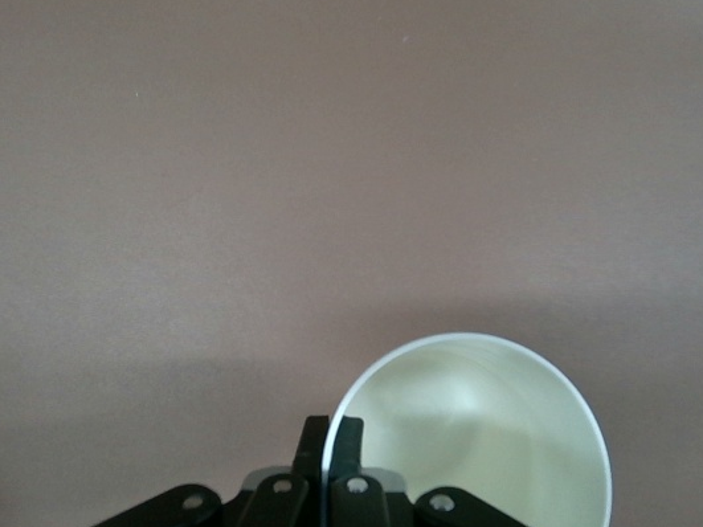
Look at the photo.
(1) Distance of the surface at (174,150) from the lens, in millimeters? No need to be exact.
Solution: Around 328 millimeters.
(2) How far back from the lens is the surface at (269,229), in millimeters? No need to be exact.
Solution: Around 326 millimeters.
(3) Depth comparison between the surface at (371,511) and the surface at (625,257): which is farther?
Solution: The surface at (625,257).
